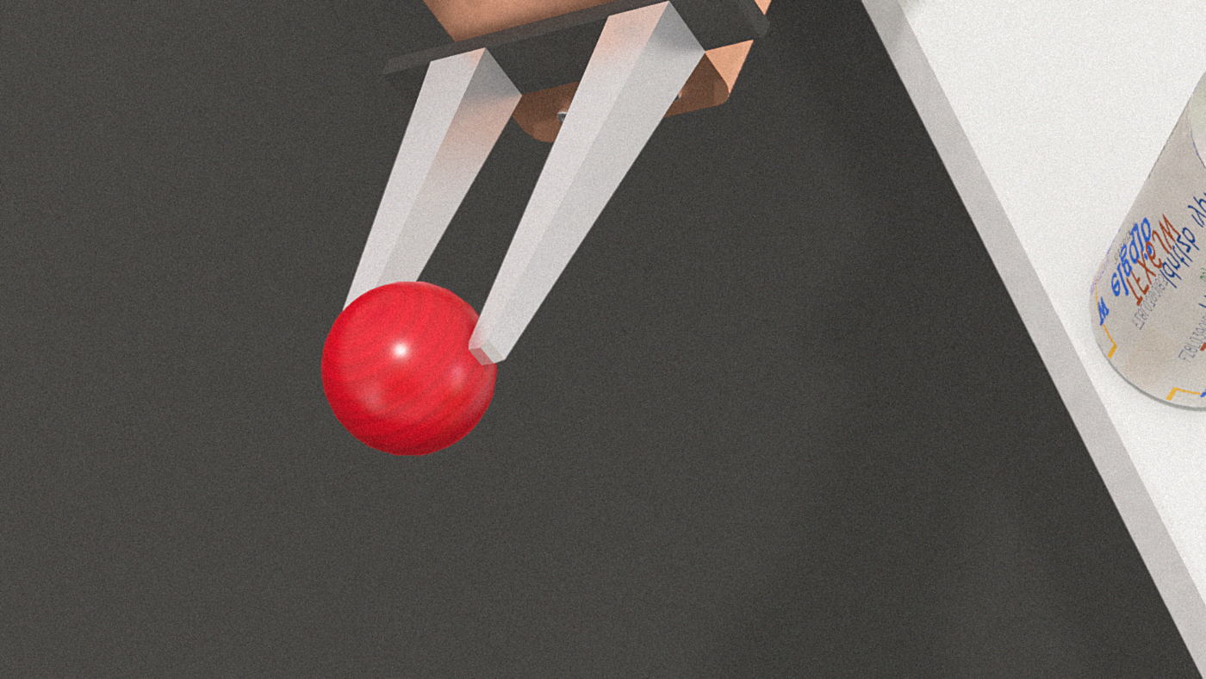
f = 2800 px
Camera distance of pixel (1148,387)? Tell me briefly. Estimated at 35.3 inches.
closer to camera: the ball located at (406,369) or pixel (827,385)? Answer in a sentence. The ball located at (406,369) is closer to the camera.
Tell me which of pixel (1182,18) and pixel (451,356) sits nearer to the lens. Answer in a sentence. Pixel (451,356) is closer to the camera.
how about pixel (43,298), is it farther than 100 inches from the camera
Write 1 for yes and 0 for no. 0
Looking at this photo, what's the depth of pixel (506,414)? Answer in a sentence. Pixel (506,414) sits about 61.0 inches away.
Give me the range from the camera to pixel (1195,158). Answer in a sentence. Its depth is about 31.9 inches.
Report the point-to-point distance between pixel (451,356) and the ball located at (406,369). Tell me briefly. Straight line: 0.4 inches.
